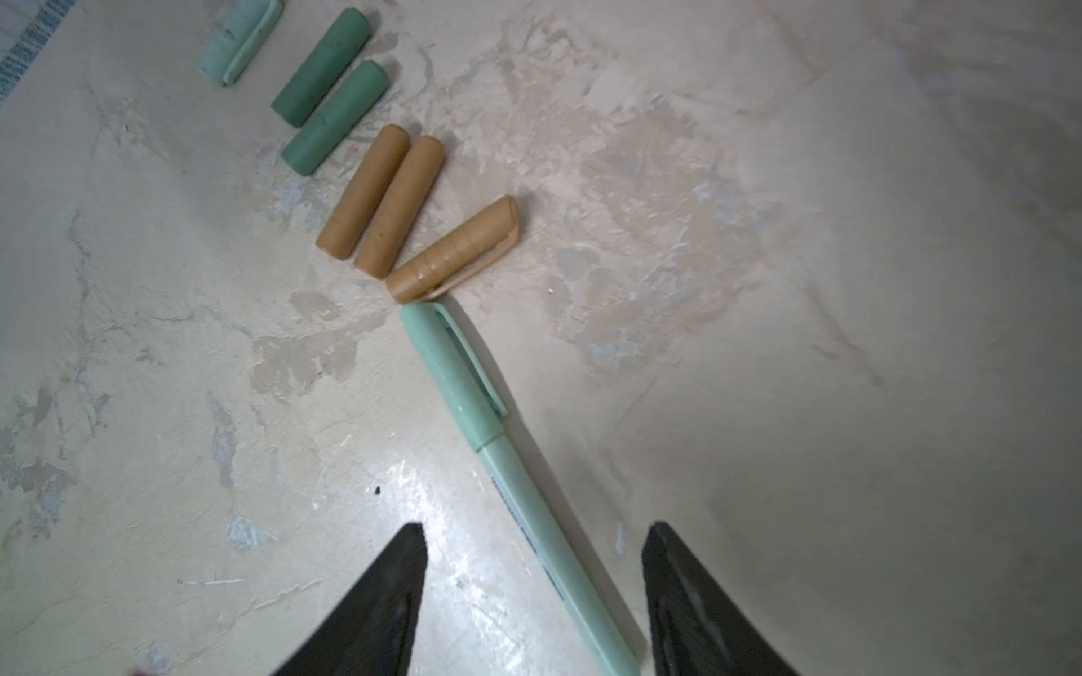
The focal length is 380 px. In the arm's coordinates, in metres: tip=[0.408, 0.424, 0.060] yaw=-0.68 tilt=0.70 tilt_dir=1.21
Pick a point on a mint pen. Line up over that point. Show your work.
Mint pen: pixel (448, 357)
Where the gripper would land: (556, 516)
Offset right in the picture ≈ -0.039 m
Offset up in the picture ≈ 0.050 m
Picture right, in the arm's axes = (cos(yaw), sin(yaw)) = (cos(-0.68), sin(-0.68)) = (0.778, -0.629)
Picture up, in the arm's axes = (-sin(yaw), cos(yaw)) = (0.629, 0.778)
Move = offset right × picture right + offset up × picture up = -0.039 × (0.778, -0.629) + 0.050 × (0.629, 0.778) = (0.001, 0.063) m
New position = tip + move = (0.408, 0.424) + (0.001, 0.063) = (0.409, 0.487) m
Distance to move = √(0.001² + 0.063²) = 0.063 m
Lined up before the move (within 0.02 m)? 0.063 ≥ 0.02, so no
